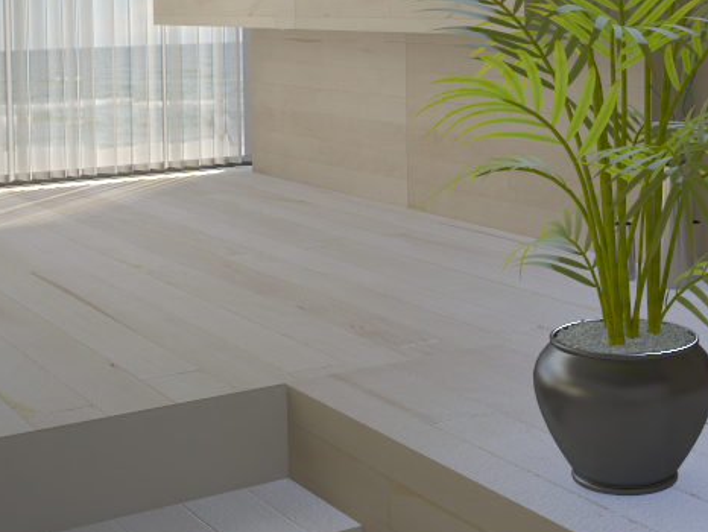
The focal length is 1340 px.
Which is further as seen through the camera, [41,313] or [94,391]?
[41,313]

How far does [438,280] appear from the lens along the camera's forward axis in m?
3.33

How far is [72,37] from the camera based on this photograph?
16.8ft

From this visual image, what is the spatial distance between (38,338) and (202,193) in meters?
2.05

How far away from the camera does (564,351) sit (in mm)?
1867

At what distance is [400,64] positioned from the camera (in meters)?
4.39

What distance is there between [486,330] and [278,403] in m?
0.53

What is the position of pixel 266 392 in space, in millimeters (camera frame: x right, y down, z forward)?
(-151, 220, 2484)

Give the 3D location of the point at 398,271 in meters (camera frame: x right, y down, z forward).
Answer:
(0.11, 0.01, 3.45)

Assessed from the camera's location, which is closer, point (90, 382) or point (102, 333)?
point (90, 382)

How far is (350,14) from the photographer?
384 cm

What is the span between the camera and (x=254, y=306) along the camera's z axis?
3.12 metres

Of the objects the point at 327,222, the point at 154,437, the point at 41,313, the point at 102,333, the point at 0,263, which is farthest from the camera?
the point at 327,222

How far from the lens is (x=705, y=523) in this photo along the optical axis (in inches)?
70.4

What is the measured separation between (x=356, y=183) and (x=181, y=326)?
73.4 inches

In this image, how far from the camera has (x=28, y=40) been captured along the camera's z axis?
16.7 ft

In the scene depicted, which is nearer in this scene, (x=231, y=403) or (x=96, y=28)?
(x=231, y=403)

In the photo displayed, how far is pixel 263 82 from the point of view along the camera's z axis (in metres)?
5.31

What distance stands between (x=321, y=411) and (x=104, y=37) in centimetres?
315

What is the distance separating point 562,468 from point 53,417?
34.5 inches

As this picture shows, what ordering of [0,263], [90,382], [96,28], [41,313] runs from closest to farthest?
[90,382] → [41,313] → [0,263] → [96,28]

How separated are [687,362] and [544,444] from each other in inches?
14.0

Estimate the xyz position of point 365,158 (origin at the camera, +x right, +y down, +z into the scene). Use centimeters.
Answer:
(4, -37, 467)
